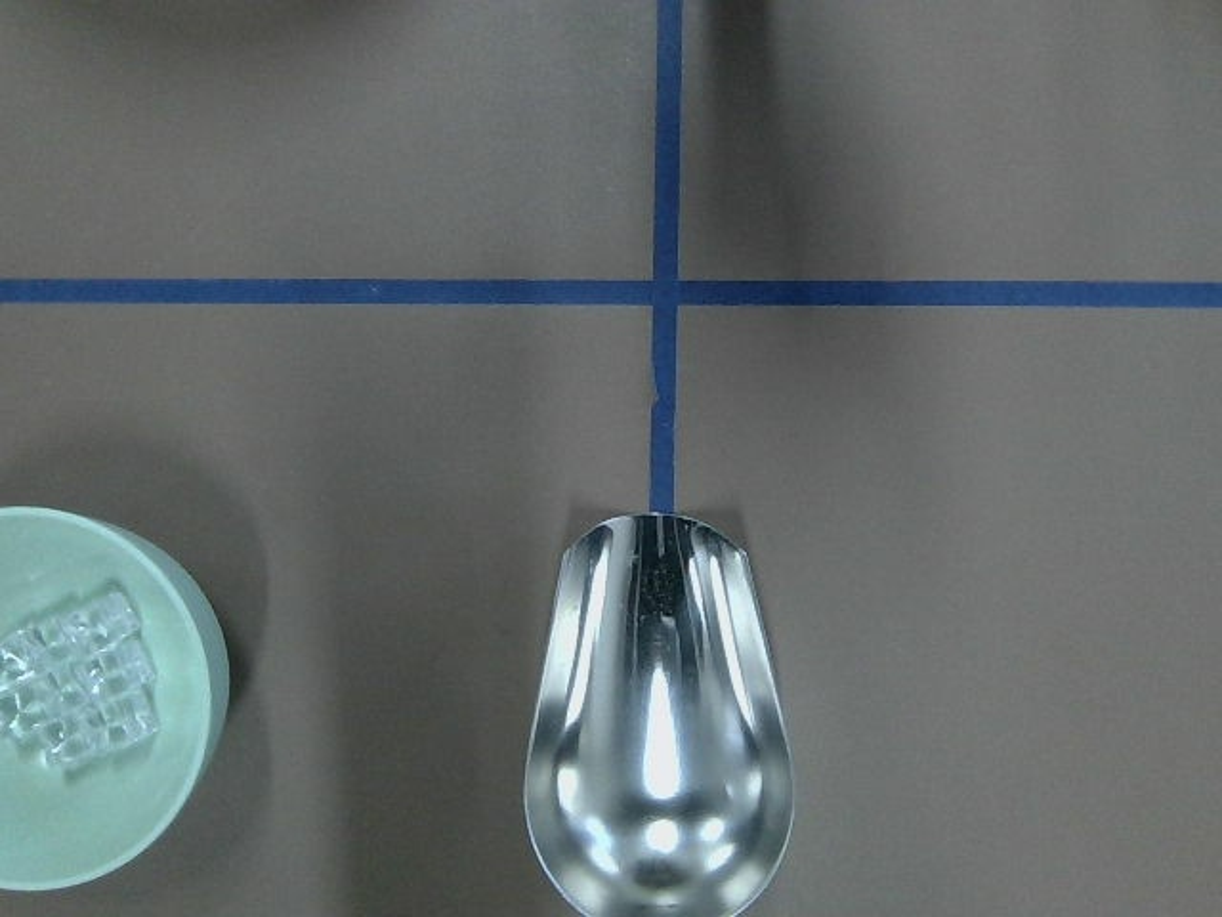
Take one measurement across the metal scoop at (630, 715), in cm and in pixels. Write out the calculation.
Real size ≈ 9.5 cm
Endpoints: (535, 715), (781, 715)
Apparent size = 781 - 535 = 246 px
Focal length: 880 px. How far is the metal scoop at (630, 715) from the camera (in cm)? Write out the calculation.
Depth = focal length · real size / apparent size = 880 · 9.5 / 246 = 34.0 cm
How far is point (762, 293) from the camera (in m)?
0.35
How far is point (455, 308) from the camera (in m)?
0.36
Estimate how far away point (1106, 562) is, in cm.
35.0
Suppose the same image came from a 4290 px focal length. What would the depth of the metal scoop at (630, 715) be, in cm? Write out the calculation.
Depth = focal length · real size / apparent size = 4290 · 9.5 / 246 = 165.7 cm
